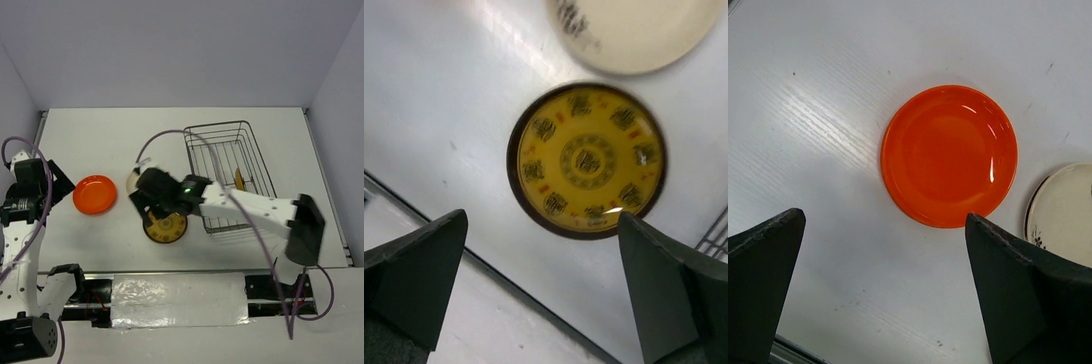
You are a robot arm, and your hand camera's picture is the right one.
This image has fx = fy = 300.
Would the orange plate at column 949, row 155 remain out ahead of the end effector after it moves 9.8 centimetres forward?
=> Yes.
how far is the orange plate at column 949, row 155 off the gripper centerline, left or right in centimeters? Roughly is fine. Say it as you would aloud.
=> Seven centimetres to the right.
